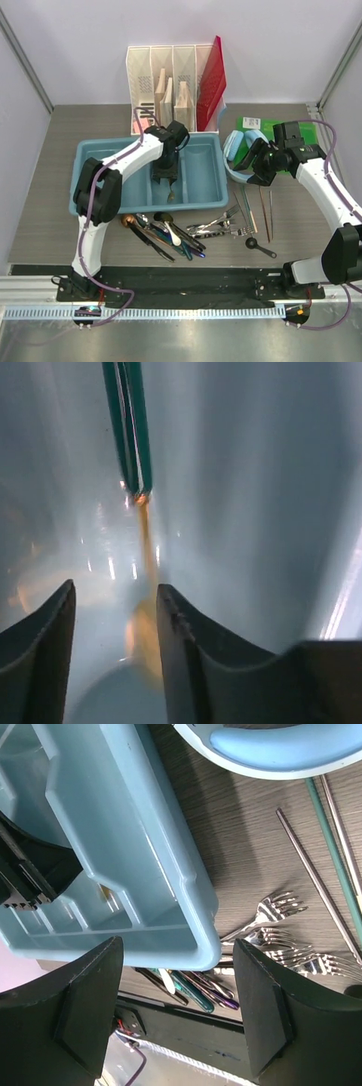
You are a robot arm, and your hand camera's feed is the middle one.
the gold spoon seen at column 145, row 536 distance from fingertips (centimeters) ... 3.1
